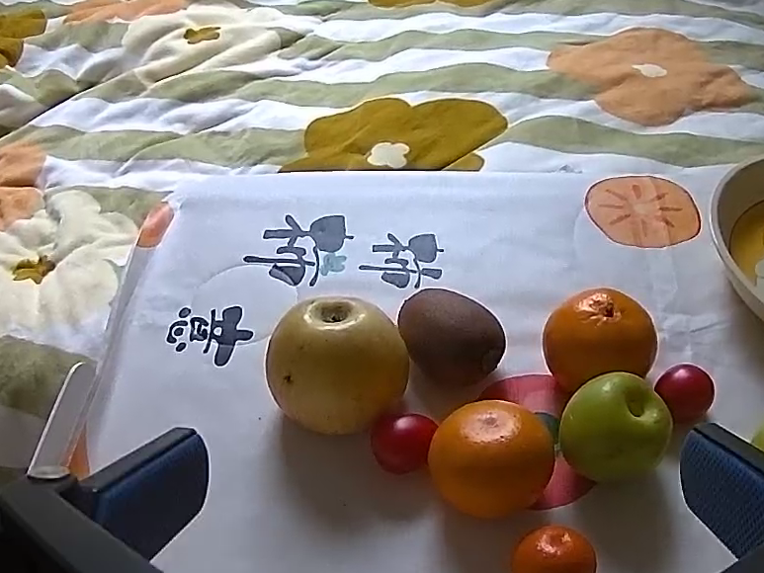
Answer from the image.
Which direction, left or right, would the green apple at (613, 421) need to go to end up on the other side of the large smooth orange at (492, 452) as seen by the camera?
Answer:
left
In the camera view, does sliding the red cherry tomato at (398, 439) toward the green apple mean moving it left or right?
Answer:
right
